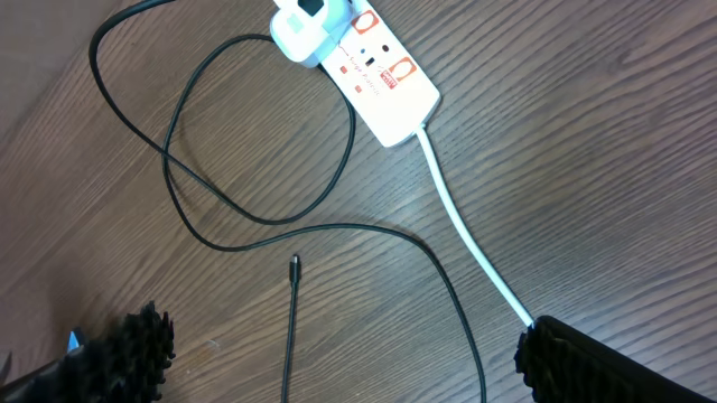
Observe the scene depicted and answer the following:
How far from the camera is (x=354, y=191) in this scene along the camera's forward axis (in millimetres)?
357

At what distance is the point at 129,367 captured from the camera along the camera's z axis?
7.6 cm

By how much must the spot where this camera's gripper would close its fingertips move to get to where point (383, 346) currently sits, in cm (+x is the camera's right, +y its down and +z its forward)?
(2.9, 11.2, 27.0)

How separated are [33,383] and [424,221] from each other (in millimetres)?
304

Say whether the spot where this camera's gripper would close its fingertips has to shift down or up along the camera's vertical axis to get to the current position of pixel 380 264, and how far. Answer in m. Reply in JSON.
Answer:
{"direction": "down", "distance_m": 0.028}

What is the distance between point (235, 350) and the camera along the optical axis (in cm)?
41.8

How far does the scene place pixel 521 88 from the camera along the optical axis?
305 millimetres

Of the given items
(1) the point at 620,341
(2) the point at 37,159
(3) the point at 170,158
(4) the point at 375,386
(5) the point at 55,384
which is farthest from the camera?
(2) the point at 37,159

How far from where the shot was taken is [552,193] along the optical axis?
306mm

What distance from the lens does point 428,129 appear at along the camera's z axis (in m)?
0.330

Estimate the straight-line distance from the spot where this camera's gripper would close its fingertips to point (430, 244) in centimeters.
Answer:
25.6

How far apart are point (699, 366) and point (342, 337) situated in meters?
0.301

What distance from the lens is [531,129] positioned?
30.6 centimetres

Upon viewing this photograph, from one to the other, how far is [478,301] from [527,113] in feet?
0.563

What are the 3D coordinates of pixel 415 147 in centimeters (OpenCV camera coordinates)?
(5.5, -4.9, 33.6)

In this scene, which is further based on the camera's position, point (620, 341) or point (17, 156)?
point (17, 156)

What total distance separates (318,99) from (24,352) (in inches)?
22.66

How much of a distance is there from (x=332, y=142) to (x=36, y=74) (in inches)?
15.34

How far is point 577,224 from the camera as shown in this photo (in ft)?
0.994

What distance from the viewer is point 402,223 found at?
346 mm

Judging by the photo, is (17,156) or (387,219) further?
(17,156)

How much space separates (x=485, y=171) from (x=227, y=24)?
11.83 inches

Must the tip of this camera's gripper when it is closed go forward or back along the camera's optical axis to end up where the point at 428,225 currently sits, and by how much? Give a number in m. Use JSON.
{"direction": "forward", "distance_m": 0.244}

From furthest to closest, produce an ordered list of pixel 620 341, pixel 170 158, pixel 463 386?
pixel 170 158
pixel 463 386
pixel 620 341

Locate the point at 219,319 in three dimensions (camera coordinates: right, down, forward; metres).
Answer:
(-0.158, 0.139, 0.420)

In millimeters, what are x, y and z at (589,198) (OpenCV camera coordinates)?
(194, -1, 299)

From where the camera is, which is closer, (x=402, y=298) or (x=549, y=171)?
(x=549, y=171)
